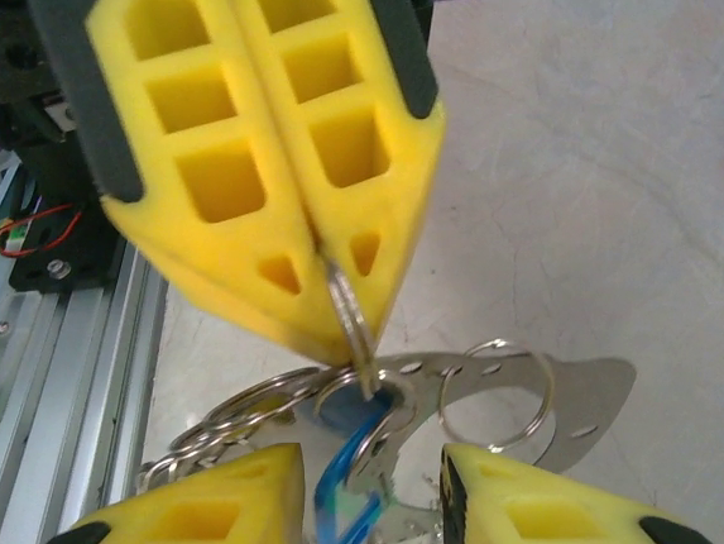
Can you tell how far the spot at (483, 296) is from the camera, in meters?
0.31
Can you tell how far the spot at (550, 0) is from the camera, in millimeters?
548
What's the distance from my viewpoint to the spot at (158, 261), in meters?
0.07
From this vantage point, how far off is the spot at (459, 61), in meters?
0.48
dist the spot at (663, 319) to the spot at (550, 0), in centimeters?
41
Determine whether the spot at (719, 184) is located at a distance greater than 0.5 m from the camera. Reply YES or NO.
NO.
